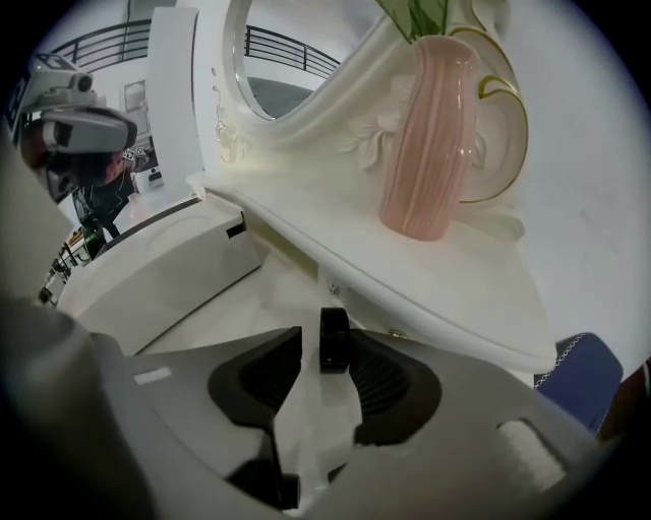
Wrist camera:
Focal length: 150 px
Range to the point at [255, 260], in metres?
It's about 0.19 metres away.
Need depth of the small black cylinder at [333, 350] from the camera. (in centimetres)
I'd say 10 centimetres.
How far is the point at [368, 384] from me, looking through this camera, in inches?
Close to 3 inches.
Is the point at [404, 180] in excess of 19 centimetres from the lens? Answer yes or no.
No.
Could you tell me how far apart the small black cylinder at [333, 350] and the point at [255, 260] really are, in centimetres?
approx 15 centimetres
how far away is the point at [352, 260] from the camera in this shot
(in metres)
It's roughly 0.09 metres from the lens.
